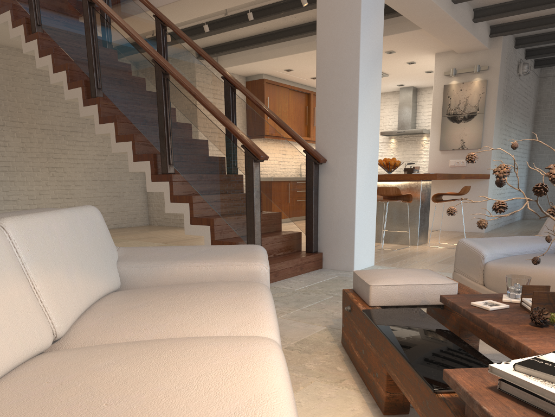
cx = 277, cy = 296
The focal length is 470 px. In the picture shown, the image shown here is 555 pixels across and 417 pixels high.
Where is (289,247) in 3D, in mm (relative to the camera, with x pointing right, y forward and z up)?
(114, 4634, 478)

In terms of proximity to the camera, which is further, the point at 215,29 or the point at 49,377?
the point at 215,29

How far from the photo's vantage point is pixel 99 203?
8.70 m

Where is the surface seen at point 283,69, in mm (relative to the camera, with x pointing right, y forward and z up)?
(103, 8555, 4112)

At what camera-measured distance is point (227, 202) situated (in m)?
4.03

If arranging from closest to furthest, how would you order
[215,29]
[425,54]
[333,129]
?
[333,129]
[215,29]
[425,54]

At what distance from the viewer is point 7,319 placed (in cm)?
119

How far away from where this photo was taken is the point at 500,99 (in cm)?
735

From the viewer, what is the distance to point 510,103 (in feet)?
26.0

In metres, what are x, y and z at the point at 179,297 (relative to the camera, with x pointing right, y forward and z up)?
(-0.36, 1.75, 0.00)

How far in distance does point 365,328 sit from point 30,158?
7478mm

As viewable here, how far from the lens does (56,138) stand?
791 cm

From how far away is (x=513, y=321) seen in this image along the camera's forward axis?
5.18ft

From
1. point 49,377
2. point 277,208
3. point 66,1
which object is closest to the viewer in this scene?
point 49,377

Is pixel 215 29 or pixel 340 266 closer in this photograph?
pixel 340 266

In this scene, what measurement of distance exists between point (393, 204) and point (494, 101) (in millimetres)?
2639

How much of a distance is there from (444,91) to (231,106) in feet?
14.3

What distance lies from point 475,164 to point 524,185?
3079 millimetres

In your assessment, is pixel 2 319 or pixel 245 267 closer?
pixel 2 319

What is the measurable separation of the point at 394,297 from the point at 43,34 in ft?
17.0

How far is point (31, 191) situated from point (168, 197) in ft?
14.9

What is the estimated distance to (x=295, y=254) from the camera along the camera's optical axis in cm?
455

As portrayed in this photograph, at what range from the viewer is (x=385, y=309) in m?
2.00
